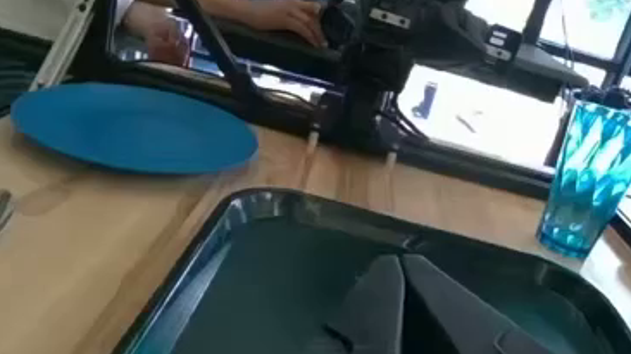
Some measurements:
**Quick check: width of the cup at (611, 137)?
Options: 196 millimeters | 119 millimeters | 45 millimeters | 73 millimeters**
73 millimeters

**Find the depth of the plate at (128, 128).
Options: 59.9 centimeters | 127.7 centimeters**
59.9 centimeters

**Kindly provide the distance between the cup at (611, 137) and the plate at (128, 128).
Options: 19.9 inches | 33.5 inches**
19.9 inches

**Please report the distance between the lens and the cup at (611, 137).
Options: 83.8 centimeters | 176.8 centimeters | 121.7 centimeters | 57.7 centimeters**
57.7 centimeters

